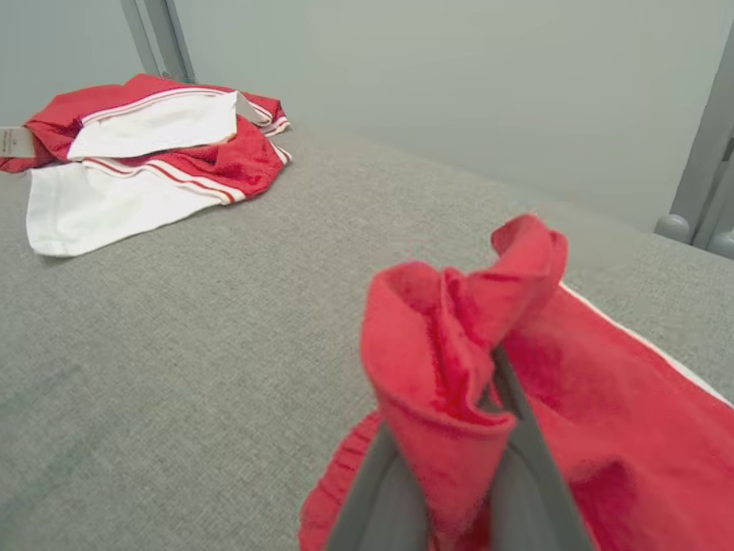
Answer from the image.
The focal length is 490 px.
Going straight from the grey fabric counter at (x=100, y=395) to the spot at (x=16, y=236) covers 0.193 m.
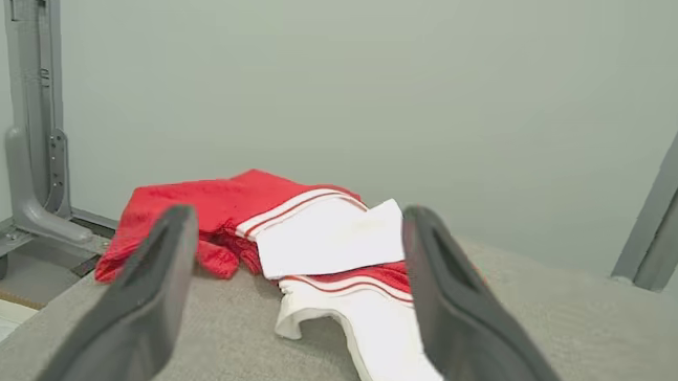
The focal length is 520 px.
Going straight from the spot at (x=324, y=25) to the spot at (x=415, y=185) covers 0.278 m.
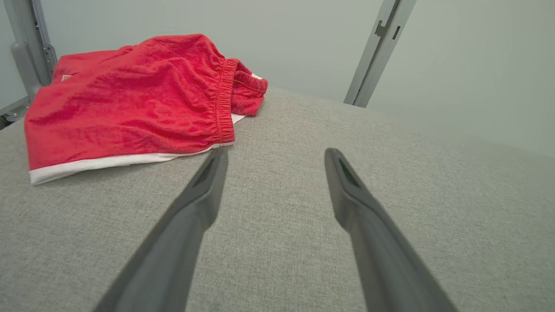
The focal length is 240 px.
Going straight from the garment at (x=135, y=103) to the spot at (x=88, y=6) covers 0.666 m.
